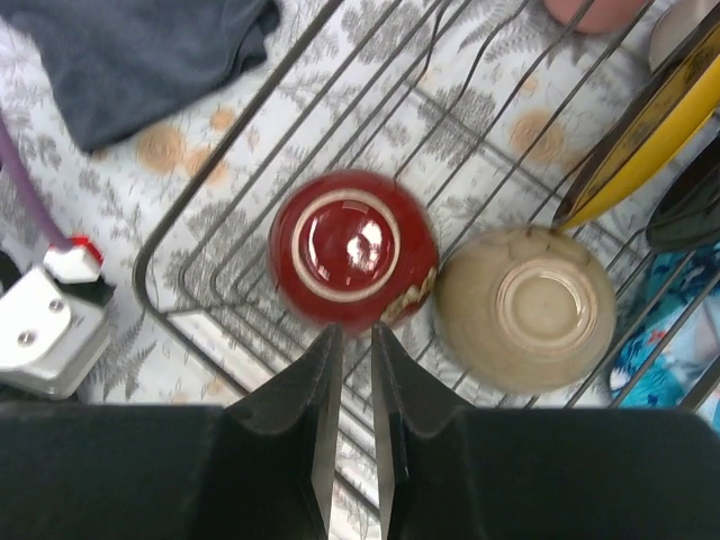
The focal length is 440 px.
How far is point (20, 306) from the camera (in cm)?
19.9
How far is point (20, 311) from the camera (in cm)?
19.8
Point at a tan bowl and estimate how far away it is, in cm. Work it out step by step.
Position in the image: (525, 298)
Edges: (438, 320), (614, 301)
Span in the image = √((614 - 438)² + (320 - 301)²) = 177 px
True span ≈ 9.8 cm
Depth = focal length × true span / span in the image = 440 × 9.8 / 177 = 24.4 cm
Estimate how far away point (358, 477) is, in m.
0.319
